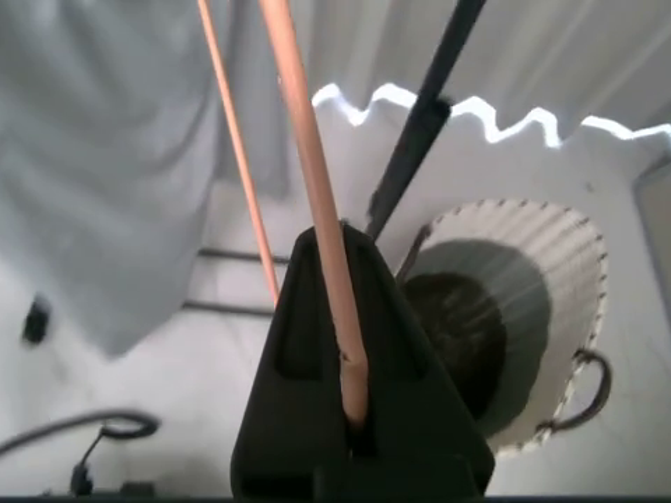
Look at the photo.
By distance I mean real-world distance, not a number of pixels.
How long would a straight line from the spot at pixel (150, 152) to the spot at pixel (480, 238) be? No need to be exact.
65 cm.
Work out how much farther the spot at pixel (653, 71) lies from the camera than the spot at pixel (480, 238) does. No need to be exact.
31 cm.
From where this photo was taken, how far away is the spot at pixel (217, 241)? No need to be exact.
118 cm.
i need the depth for the spot at pixel (150, 152)
No need to be exact.
50 cm.
